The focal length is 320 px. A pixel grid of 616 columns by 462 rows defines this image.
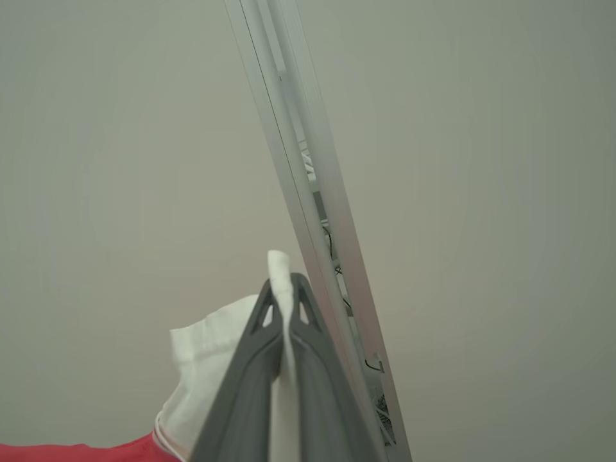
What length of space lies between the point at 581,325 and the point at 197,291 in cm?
50.4

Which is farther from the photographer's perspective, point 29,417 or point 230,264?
point 29,417

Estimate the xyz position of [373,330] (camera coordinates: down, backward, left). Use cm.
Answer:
(13.9, -45.2, -9.1)

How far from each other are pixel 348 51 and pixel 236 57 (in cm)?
14.1

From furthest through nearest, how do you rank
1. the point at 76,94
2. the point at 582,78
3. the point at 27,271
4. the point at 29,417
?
the point at 29,417 → the point at 27,271 → the point at 76,94 → the point at 582,78

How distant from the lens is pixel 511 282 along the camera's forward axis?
402 millimetres

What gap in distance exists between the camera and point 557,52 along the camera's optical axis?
1.129 feet

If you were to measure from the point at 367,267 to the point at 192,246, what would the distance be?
25.6 cm

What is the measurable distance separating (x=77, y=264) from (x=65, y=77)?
297 millimetres

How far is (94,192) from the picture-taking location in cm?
47.3

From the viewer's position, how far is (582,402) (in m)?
0.414

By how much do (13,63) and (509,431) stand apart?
0.911 m

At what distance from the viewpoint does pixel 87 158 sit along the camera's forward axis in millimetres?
463

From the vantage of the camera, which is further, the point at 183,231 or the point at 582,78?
the point at 183,231

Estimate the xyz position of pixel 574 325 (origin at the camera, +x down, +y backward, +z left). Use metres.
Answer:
(0.114, -0.398, -0.319)

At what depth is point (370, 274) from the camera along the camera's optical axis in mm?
436

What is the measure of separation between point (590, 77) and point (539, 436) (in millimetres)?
444

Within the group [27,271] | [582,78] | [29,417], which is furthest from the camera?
[29,417]

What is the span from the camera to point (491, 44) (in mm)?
353

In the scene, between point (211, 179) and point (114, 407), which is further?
point (114, 407)

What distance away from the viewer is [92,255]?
49.8 centimetres

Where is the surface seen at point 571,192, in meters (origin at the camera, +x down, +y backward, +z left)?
(-0.043, -0.370, -0.292)

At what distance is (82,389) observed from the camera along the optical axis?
560 mm
